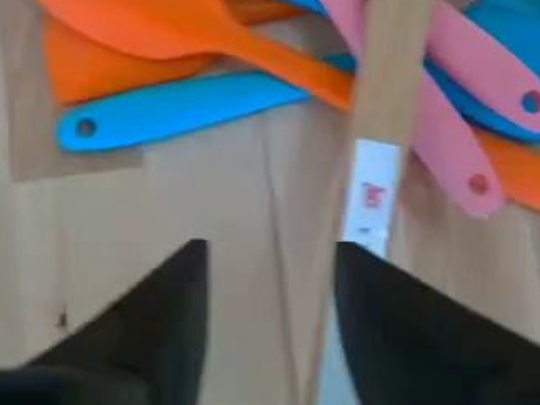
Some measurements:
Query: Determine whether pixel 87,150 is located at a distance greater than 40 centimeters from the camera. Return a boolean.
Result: false
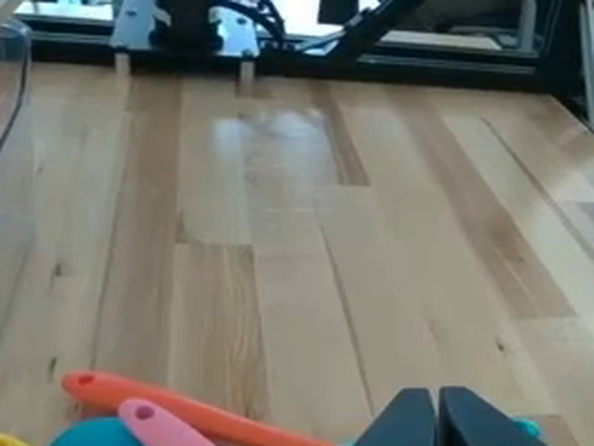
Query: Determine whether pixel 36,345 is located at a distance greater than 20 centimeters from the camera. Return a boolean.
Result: true
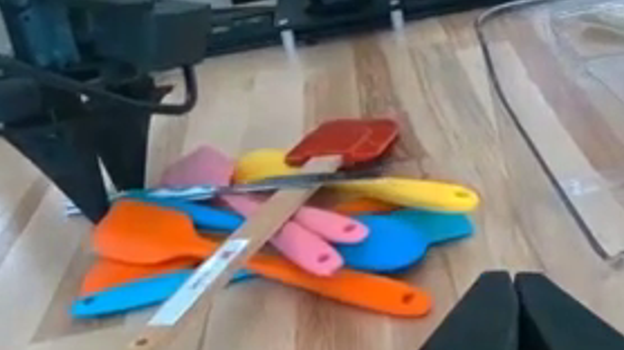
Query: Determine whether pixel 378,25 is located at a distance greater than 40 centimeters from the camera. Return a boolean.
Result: true
